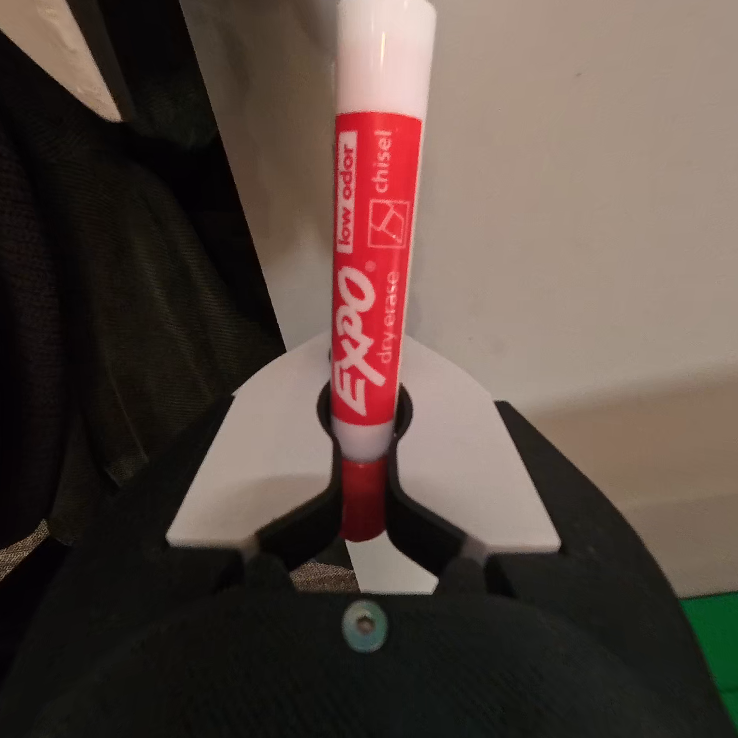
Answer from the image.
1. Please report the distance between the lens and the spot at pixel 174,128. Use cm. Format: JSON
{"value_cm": 20.8}
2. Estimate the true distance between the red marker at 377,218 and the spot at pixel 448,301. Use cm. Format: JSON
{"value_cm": 11.2}
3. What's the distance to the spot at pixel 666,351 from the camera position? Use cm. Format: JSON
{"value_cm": 18.5}
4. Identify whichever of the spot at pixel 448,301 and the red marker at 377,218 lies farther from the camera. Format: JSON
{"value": "spot at pixel 448,301"}
